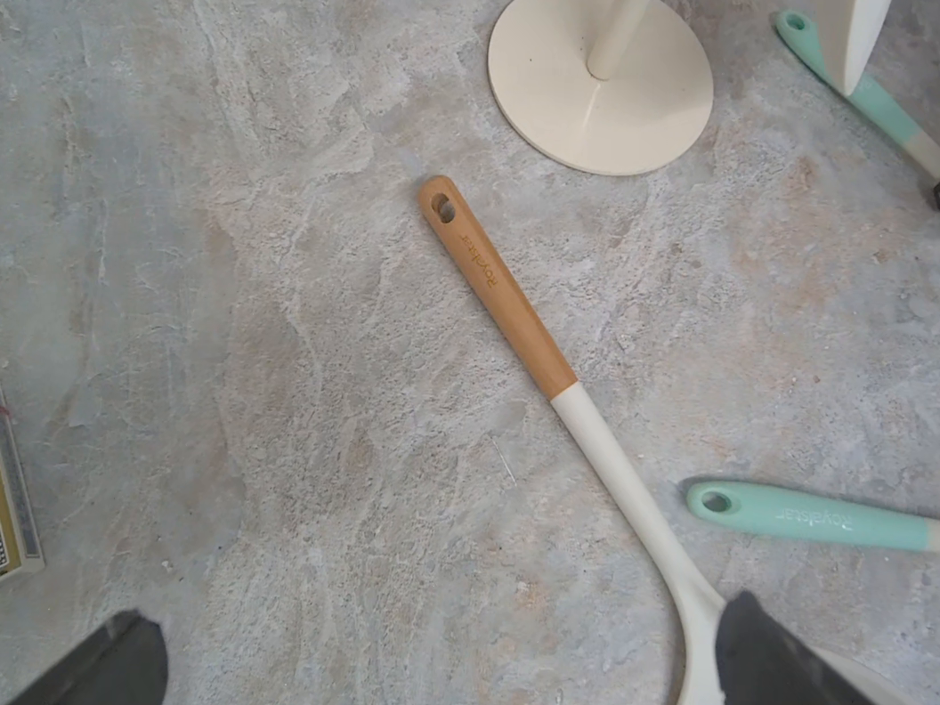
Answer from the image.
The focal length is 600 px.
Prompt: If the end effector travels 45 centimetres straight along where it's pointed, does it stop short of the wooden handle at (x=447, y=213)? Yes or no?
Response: no

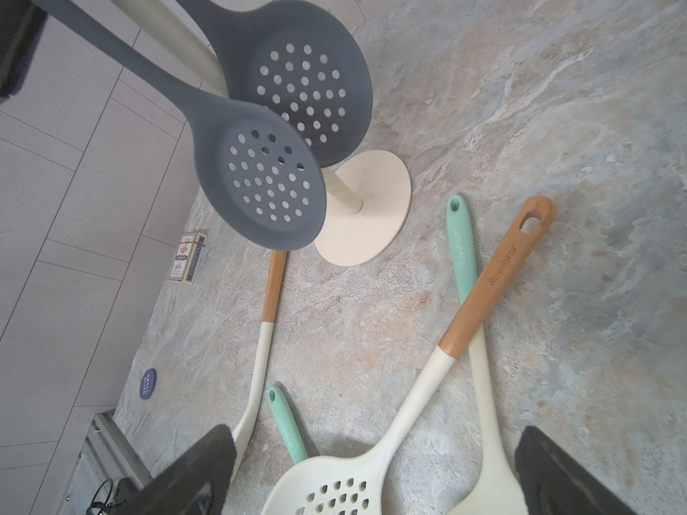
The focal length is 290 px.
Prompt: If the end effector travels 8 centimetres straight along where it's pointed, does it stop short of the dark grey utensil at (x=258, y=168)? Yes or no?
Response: yes

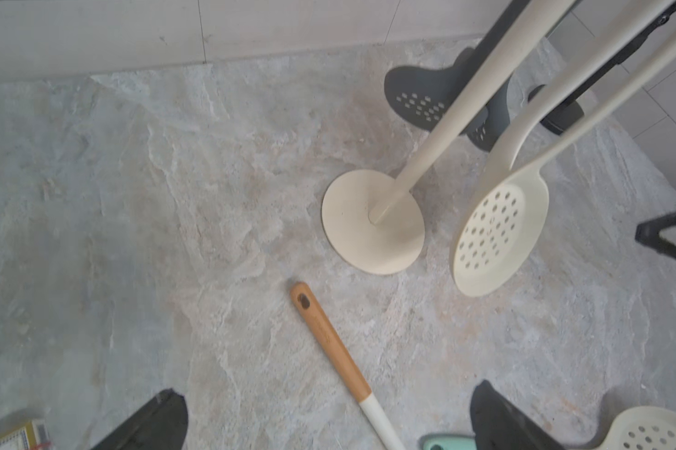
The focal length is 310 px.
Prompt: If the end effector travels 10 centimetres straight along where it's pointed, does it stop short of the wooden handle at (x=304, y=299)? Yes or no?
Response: yes

